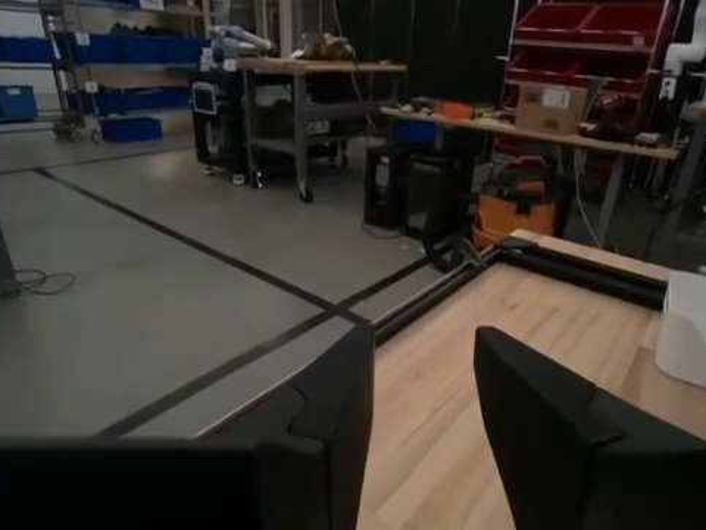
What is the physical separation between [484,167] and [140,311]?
2.561 m

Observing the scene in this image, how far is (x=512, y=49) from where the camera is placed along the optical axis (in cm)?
402.6

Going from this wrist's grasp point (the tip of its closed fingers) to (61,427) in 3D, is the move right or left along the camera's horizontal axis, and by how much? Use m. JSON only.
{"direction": "left", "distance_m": 0.982}

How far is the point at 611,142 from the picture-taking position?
2.551 metres

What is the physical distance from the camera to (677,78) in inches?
87.73

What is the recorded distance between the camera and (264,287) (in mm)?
2588

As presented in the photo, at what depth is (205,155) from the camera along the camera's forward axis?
463.0cm

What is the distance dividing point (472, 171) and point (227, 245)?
1747 millimetres

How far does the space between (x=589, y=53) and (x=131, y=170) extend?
13.377ft

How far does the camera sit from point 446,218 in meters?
3.207

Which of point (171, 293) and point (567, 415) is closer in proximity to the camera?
point (567, 415)

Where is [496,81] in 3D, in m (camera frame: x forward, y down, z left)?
(4.341, -1.702, -1.336)

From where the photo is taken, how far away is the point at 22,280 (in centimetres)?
258.3

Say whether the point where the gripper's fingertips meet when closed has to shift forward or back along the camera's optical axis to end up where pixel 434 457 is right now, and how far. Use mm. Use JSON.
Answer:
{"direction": "forward", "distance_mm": 306}

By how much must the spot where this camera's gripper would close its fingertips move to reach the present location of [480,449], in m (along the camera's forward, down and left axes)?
(0.313, 0.147, -0.097)

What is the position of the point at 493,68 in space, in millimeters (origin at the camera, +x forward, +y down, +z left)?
(4327, -1818, -1304)

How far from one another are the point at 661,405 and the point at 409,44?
4.718m

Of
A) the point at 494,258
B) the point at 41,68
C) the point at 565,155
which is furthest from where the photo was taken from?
the point at 41,68

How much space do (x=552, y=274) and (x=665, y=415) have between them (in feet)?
1.059

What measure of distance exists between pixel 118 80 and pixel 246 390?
518.7cm

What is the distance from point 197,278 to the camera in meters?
2.657

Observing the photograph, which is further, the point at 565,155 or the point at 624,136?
the point at 565,155

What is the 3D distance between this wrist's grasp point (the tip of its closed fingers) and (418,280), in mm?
2638

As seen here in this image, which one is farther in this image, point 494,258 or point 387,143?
point 387,143

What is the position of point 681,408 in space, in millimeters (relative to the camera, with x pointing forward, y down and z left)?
(470, 151, -345)

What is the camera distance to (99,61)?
5393 millimetres

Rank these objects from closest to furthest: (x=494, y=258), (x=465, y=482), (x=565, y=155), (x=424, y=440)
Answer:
(x=465, y=482), (x=424, y=440), (x=494, y=258), (x=565, y=155)
